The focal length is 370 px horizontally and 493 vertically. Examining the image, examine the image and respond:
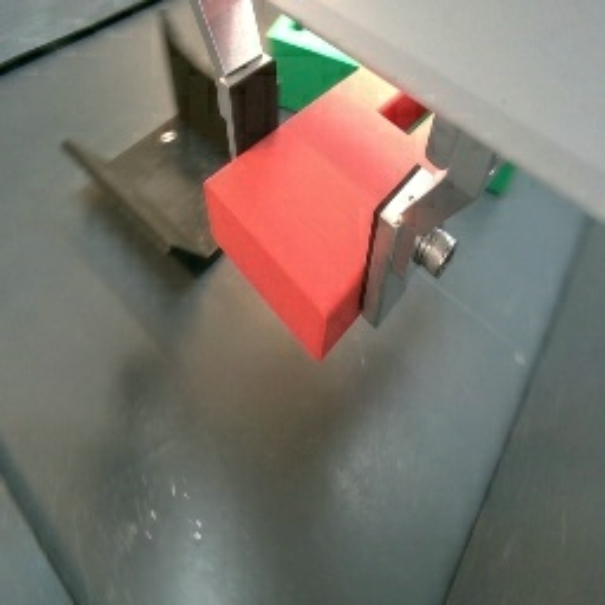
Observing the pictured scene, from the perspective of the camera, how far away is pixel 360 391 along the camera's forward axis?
0.755 ft

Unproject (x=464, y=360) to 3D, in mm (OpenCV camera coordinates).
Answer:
(112, 29, 244)

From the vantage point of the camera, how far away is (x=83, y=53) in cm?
39.2

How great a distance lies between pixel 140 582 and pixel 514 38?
0.689 feet

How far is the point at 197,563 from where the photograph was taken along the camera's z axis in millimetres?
182

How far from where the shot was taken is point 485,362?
9.61 inches

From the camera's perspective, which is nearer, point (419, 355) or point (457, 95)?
point (457, 95)

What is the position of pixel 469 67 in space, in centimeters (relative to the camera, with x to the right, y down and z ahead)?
(3.0, -3.0, 6.3)

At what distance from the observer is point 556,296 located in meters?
0.273

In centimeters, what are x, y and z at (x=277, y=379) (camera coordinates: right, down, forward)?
(-1.1, 3.6, 23.1)

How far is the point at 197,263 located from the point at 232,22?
0.147 m

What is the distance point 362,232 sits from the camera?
5.48 inches

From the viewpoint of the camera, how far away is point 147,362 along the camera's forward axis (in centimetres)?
23.1

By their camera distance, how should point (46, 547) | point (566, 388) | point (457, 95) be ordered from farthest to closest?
point (566, 388), point (46, 547), point (457, 95)

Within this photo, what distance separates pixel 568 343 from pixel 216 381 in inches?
8.79

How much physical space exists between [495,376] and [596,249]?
4.93 inches

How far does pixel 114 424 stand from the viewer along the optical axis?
0.212m

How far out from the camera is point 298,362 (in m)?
0.237

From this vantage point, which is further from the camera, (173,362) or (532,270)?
(532,270)

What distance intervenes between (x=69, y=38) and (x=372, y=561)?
0.472 metres

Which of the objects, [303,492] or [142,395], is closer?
[303,492]

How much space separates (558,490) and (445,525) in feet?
0.181

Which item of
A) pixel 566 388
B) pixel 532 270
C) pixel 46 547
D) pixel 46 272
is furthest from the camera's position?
pixel 532 270
